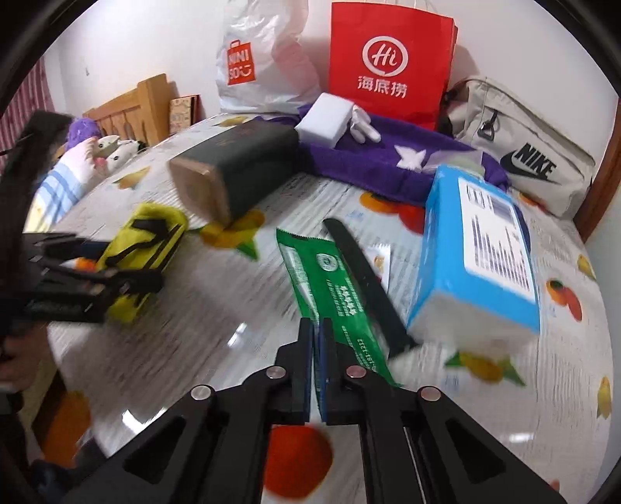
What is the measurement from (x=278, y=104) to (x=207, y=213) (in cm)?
34.3

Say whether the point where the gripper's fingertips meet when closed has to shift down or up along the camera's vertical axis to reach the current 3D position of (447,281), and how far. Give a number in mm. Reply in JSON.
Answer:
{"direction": "up", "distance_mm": 27}

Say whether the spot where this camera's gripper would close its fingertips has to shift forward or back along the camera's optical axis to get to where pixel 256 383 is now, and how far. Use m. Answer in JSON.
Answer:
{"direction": "back", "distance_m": 0.059}

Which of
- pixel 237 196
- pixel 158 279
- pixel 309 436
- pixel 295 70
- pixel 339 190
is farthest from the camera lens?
pixel 295 70

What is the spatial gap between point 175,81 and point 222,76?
1.664 feet

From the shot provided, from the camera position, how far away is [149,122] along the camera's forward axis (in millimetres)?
664

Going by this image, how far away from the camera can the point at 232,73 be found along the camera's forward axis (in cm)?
35.9

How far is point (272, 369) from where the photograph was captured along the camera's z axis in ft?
0.256

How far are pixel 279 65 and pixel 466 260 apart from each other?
454 millimetres

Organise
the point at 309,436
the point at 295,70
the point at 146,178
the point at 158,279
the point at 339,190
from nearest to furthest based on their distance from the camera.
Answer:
1. the point at 309,436
2. the point at 158,279
3. the point at 339,190
4. the point at 146,178
5. the point at 295,70

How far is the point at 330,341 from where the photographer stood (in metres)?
0.096

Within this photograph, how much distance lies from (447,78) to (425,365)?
0.471 m

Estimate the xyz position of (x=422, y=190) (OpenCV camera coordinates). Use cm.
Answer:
(11.3, -7.7, 22.7)

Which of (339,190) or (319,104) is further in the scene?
(319,104)

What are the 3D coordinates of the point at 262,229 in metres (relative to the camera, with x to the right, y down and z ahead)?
(-0.049, -0.031, 0.211)

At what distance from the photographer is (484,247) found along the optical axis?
0.127 meters

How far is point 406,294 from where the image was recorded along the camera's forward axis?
174 millimetres

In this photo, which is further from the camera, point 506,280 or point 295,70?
point 295,70

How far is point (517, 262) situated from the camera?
0.121 m

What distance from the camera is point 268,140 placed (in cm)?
20.3

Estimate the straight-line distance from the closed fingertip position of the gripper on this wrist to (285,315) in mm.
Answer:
36

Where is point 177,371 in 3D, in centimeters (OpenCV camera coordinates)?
(-9.1, 7.1, 12.6)

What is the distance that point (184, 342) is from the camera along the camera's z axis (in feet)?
0.459

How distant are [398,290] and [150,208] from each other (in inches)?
8.80

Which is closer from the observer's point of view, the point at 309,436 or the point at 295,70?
the point at 309,436

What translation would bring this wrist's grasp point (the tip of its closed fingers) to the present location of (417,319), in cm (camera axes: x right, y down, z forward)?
(6.1, -0.2, 0.5)

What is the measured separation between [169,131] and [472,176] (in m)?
1.037
